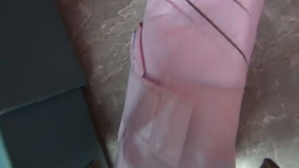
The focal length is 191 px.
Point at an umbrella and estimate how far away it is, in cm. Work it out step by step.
Location: (191, 61)
Edges: (131, 46), (248, 63)
Span in the image = √((248 - 131)² + (63 - 46)²) = 118 px
Real span ≈ 6.3 cm
Depth = focal length · real span / span in the image = 191 · 6.3 / 118 = 10.2 cm
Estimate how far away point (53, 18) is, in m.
0.124
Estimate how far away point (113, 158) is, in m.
0.144
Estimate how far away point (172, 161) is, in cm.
9.3
